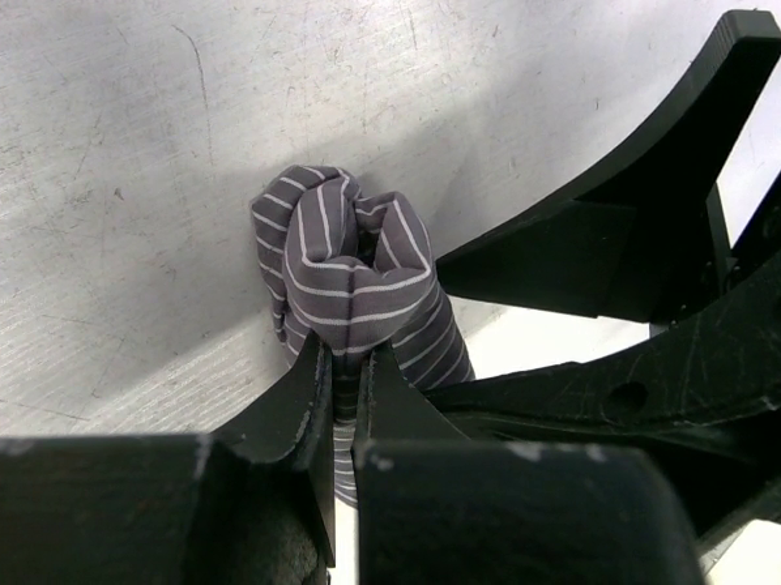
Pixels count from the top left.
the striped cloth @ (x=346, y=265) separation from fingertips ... 3 cm.
